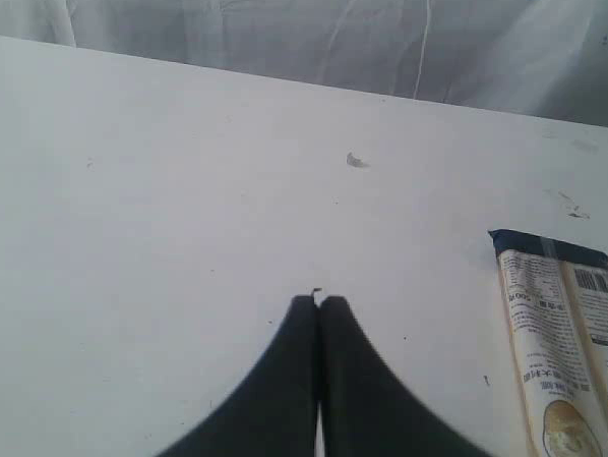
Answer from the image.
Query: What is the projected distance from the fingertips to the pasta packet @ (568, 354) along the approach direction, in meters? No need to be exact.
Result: About 0.16 m
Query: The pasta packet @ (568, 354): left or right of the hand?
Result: Right
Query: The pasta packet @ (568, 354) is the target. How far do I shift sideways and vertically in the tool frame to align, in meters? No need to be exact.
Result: 0.16 m to the right; 0.13 m down
